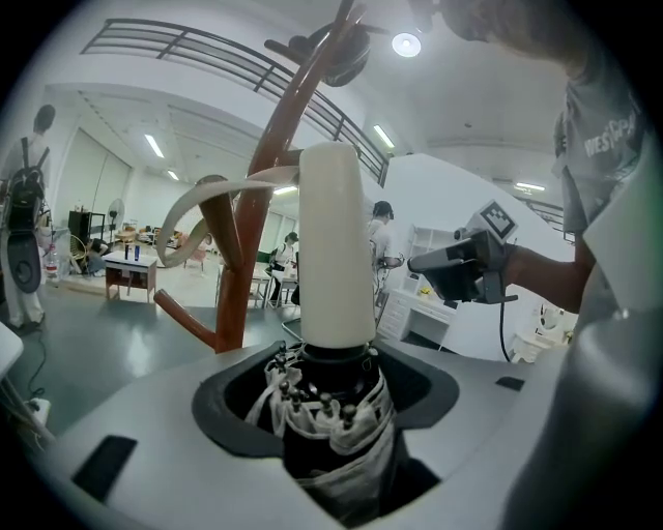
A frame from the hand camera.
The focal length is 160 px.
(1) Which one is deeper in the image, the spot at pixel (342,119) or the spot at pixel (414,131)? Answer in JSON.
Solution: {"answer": "spot at pixel (414,131)"}
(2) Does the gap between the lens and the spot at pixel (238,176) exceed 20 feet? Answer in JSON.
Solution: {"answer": false}
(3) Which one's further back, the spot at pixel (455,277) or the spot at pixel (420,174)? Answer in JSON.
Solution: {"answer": "spot at pixel (420,174)"}
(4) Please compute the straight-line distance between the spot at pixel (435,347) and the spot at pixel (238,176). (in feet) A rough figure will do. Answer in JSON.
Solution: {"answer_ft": 19}
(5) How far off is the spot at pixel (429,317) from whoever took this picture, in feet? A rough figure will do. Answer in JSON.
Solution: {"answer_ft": 7}
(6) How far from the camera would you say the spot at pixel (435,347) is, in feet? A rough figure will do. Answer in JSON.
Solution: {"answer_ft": 7}
